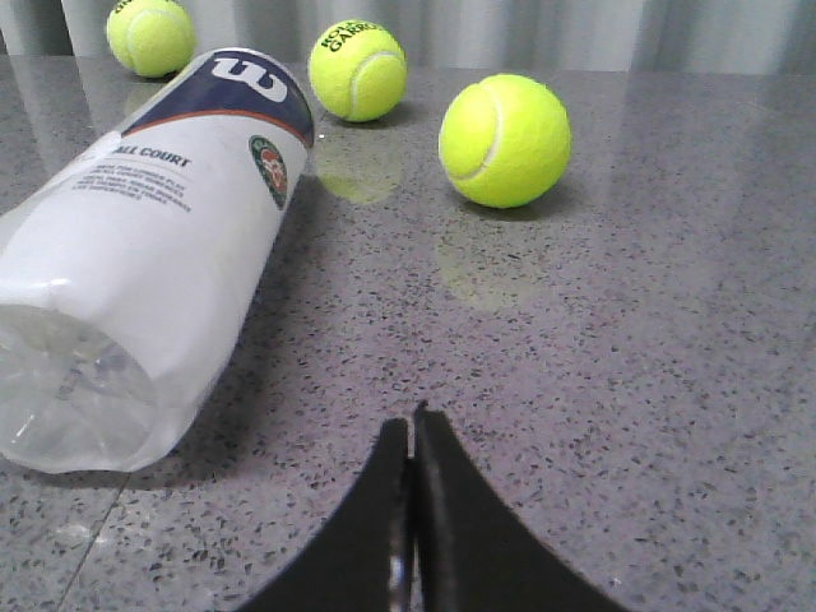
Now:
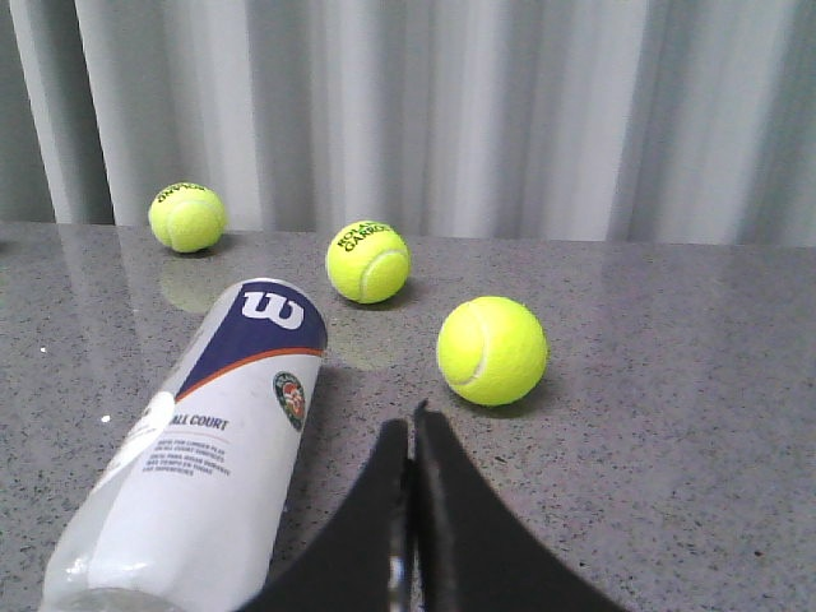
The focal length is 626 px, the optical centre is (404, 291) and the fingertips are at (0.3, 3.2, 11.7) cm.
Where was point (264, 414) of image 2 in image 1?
[237, 169]
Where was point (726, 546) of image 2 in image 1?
[787, 332]
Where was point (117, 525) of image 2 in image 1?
[33, 239]
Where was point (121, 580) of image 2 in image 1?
[34, 296]
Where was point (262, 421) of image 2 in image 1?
[234, 175]
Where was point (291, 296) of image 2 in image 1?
[272, 70]
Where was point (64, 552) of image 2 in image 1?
out of view
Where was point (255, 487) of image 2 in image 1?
[224, 236]
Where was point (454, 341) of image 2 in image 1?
[461, 122]
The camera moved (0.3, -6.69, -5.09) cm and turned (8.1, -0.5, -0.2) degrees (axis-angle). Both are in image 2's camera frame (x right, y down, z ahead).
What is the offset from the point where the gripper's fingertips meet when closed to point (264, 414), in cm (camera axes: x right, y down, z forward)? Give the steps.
Same point in image 1: (237, 169)
Lens distortion: small
Corrected for the turn = (237, 169) rotated by (-8.1, 0.5, 0.2) degrees = (246, 259)
Shift in y = 259 − 414 = -155 px
Pixels from centre = 259 − 291 = -32 px
Depth = (focal length × move down − pixels from centre × move ahead) / shift = (626 × (-6.69) − (-32) × (-5.09)) / (-155) = (-4187.94 − 162.88) / (-155) = -4350.82 / (-155) = 28.1 cm
Right of the camera = (x − centre x) × depth / focal length = (264 − 404) × 28.1 / 626 = -6.3 cm
Down from the camera = (y − centre y) × depth / focal length = (414 − 291) × 28.1 / 626 = 5.5 cm
Offset = (right, down, depth) − fingertips = (-6.3, 5.5, 28.1) − (0.3, 3.2, 11.7) = (-6.6, 2.3, 16.4) cm
Would closing now pinch that exact spot? no
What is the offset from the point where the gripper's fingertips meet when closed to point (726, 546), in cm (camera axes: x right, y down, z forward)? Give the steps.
Same point in image 1: (787, 332)
Lens distortion: small
Corrected for the turn = (787, 332) rotated by (-8.1, 0.5, 0.2) degrees = (802, 424)
Shift in y = 424 − 546 = -122 px
Pixels from centre = 424 − 291 = 133 px
Depth = (focal length × move down − pixels from centre × move ahead) / shift = (626 × (-6.69) − 133 × (-5.09)) / (-122) = (-4187.94 − (-676.97)) / (-122) = -3510.97 / (-122) = 28.8 cm
Right of the camera ≈ 14.6 cm
Down from the camera ≈ 11.6 cm
Offset = (right, down, depth) − fingertips = (14.6, 11.6, 28.8) − (0.3, 3.2, 11.7) = (14.3, 8.4, 17.1) cm
Would closing now pinch that exact spot? no
